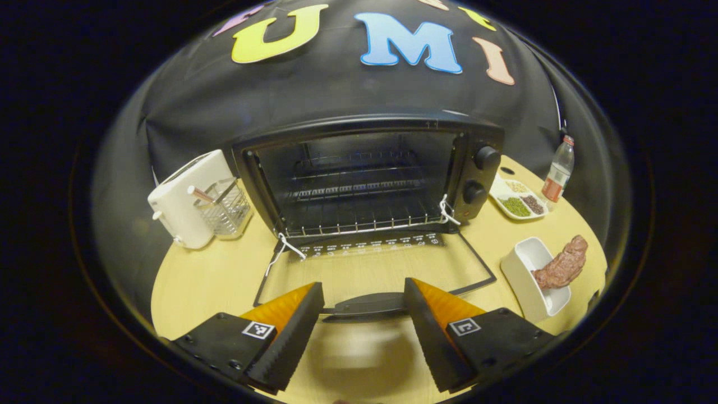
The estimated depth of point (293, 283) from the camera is 20 centimeters.
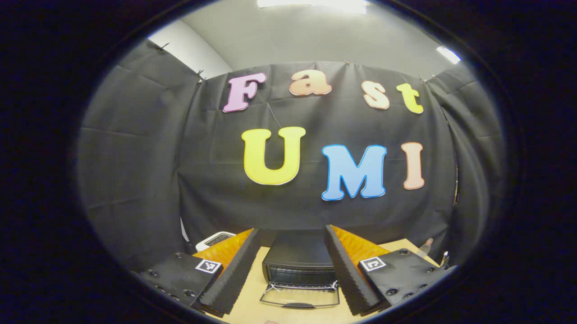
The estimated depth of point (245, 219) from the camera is 74 centimeters.
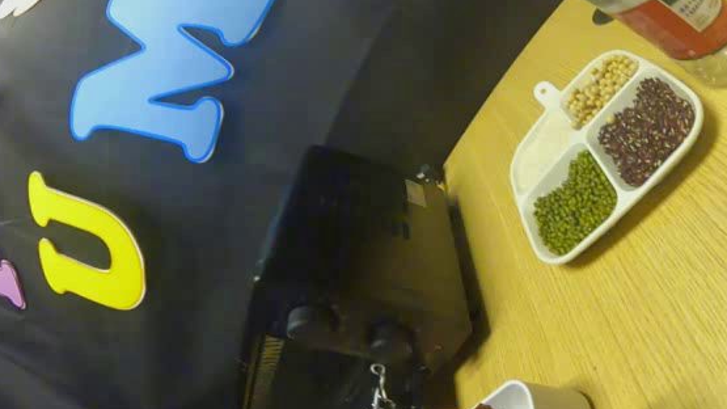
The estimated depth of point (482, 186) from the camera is 42 centimeters.
